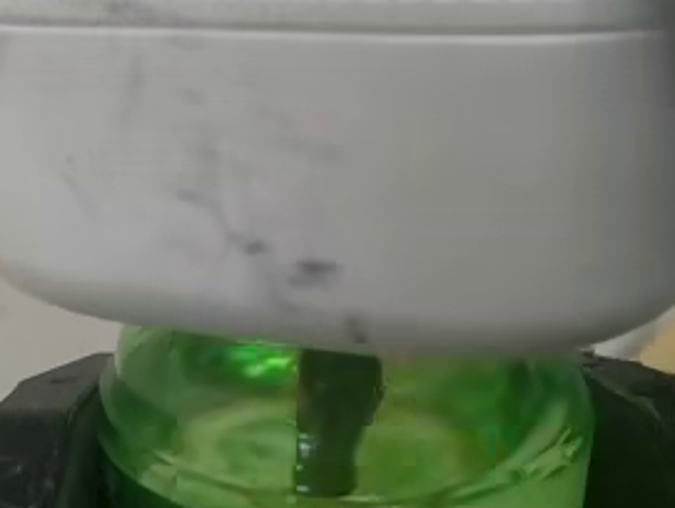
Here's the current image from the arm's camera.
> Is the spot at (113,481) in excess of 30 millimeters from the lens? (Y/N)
Y.
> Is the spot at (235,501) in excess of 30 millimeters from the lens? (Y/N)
Y.
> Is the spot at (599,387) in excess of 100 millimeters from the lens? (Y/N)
N.
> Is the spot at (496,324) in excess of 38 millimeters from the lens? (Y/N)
Y.
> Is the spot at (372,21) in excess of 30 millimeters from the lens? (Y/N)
Y.
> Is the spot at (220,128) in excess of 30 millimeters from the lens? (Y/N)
Y.
